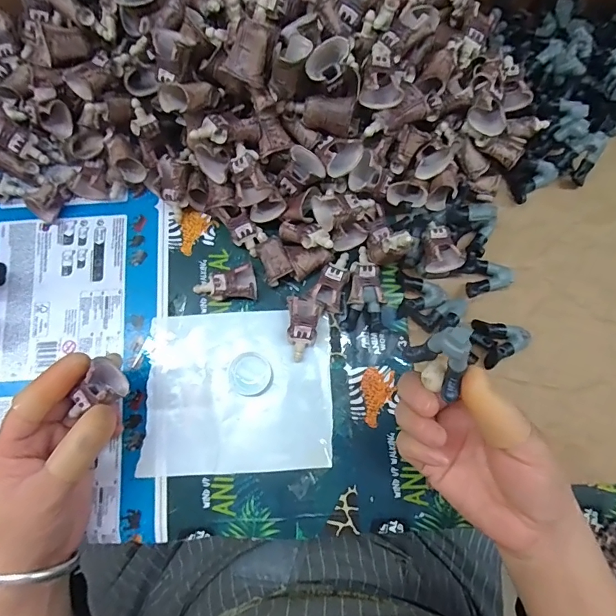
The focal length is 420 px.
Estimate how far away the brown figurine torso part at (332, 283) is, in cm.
33.0
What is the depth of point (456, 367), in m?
0.216
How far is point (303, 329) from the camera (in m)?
0.315
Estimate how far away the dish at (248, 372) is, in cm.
31.8
